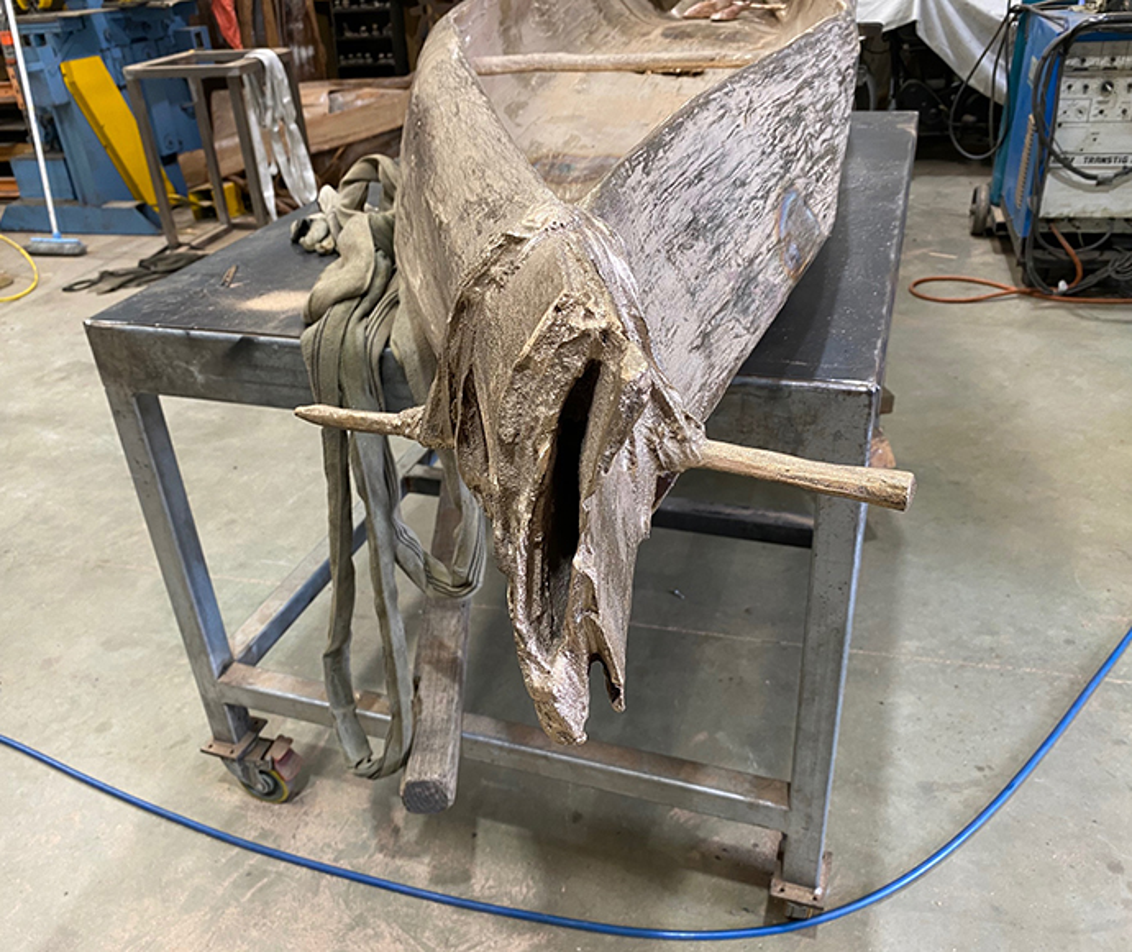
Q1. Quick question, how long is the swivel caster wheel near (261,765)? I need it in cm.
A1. Around 16.2 cm

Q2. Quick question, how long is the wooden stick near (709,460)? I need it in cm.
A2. Around 60.3 cm

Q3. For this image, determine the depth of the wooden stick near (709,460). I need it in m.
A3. Around 1.332 m

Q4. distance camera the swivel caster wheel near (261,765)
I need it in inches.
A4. Around 86.4 in

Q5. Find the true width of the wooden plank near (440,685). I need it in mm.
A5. Around 72 mm

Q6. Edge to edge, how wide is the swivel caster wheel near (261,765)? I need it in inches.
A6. Around 3.9 in

